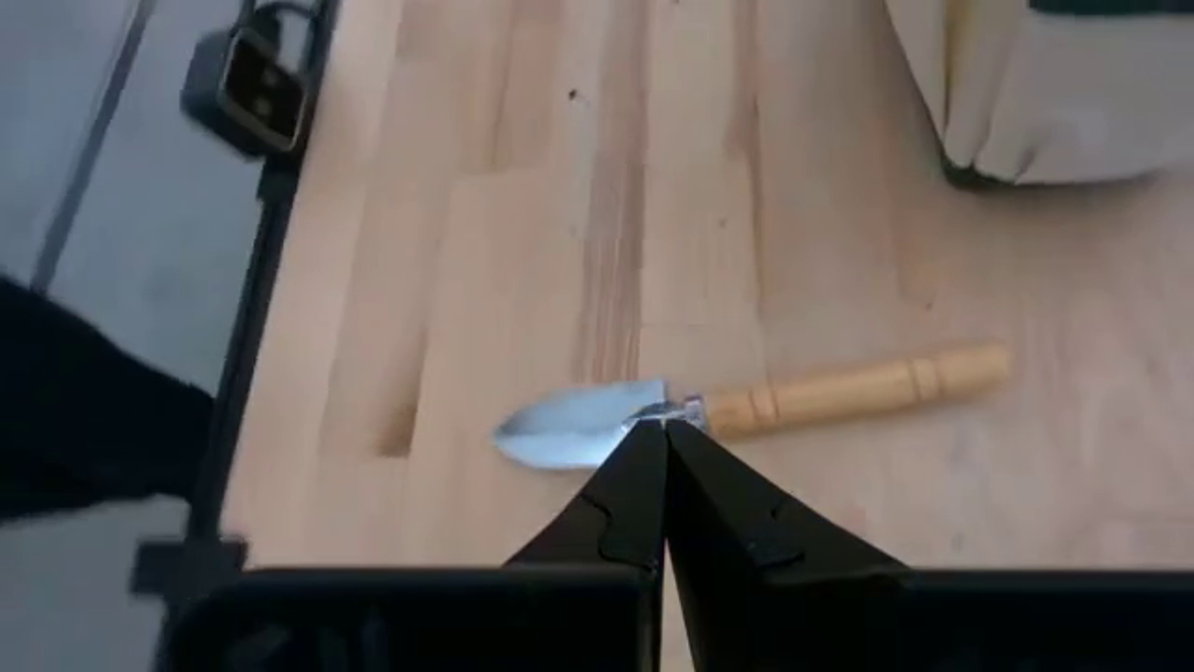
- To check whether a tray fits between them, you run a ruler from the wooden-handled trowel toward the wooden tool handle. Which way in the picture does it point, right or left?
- right
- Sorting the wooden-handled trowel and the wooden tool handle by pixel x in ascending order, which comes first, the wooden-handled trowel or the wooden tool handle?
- the wooden-handled trowel
